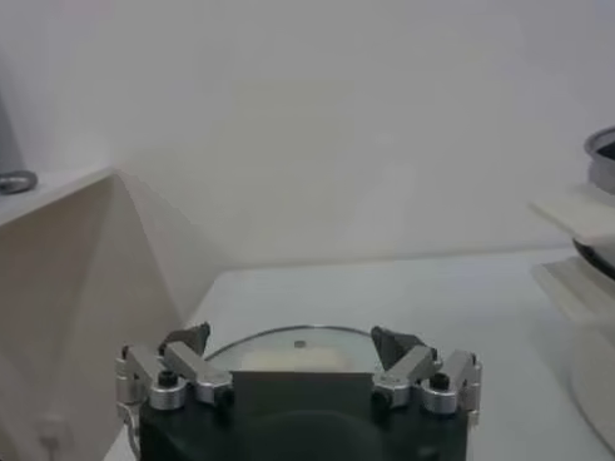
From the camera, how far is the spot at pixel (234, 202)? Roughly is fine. 68 cm
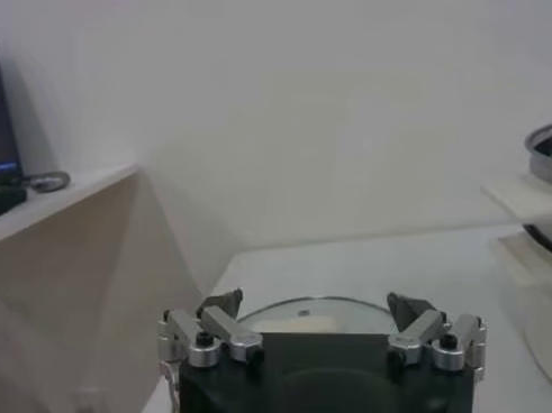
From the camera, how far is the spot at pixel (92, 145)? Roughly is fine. 75 cm
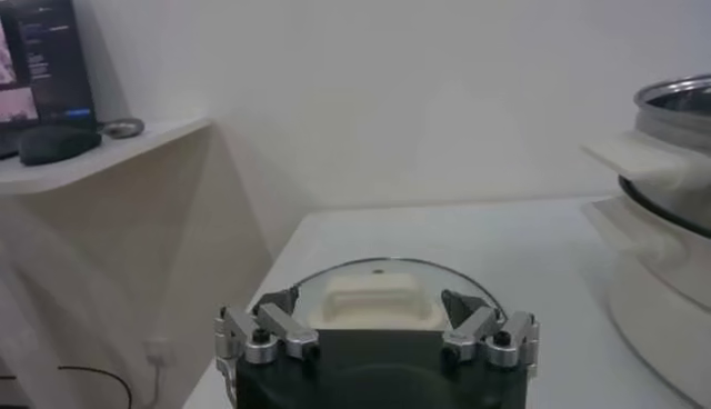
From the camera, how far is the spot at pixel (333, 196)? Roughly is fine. 71 cm
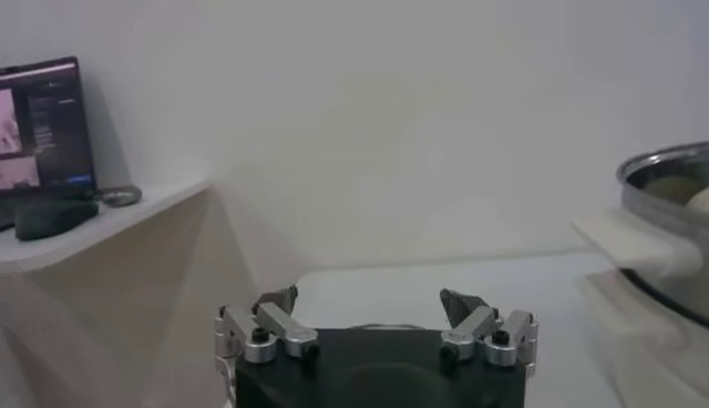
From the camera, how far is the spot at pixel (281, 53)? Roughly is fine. 62 cm
